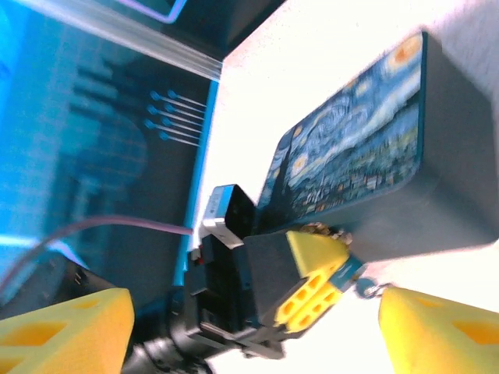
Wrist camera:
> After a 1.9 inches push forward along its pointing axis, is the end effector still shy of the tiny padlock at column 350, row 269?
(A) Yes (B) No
(A) Yes
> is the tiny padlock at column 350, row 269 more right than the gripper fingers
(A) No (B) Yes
(B) Yes
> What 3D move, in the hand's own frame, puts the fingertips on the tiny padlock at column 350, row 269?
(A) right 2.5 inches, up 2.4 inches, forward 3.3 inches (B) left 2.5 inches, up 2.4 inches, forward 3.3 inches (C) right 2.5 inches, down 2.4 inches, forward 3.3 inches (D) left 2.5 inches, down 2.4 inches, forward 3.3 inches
(C) right 2.5 inches, down 2.4 inches, forward 3.3 inches
